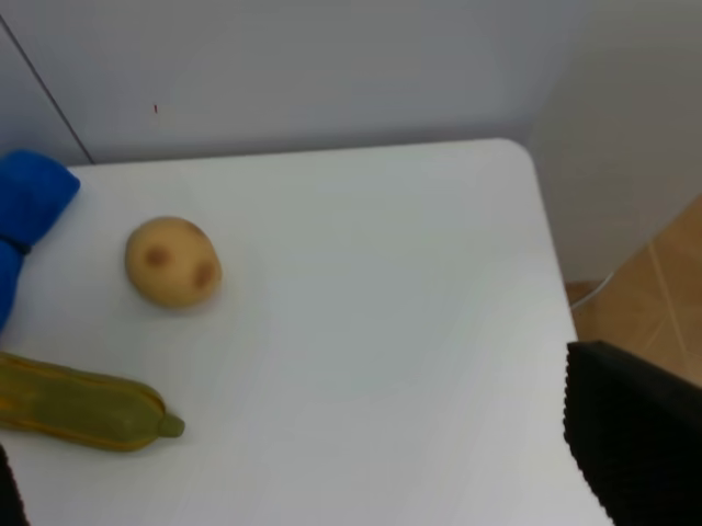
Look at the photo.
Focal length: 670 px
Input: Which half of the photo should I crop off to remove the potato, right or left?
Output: left
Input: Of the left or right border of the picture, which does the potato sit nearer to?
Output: left
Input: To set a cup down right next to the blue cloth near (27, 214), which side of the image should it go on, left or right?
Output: left
